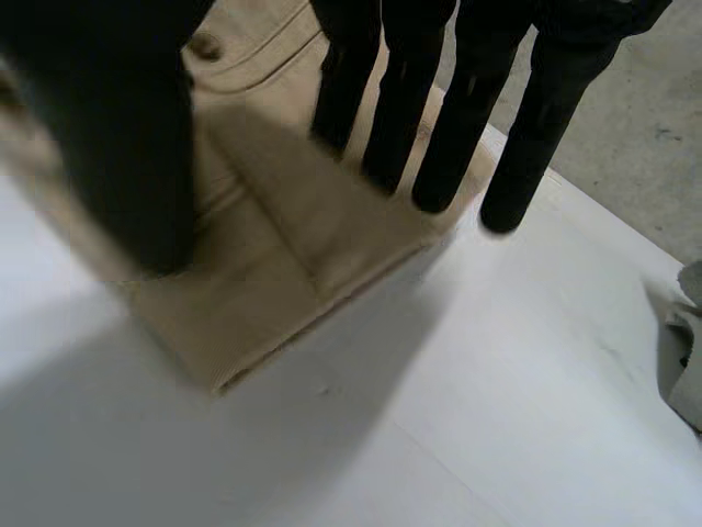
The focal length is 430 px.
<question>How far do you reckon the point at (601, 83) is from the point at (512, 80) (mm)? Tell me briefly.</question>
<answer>It comes to 104 millimetres.</answer>
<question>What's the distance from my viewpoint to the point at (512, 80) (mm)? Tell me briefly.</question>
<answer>It's 562 millimetres away.</answer>
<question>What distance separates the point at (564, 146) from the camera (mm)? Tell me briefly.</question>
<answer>565 millimetres or so.</answer>
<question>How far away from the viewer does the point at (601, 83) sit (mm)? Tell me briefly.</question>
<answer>That's 519 millimetres.</answer>
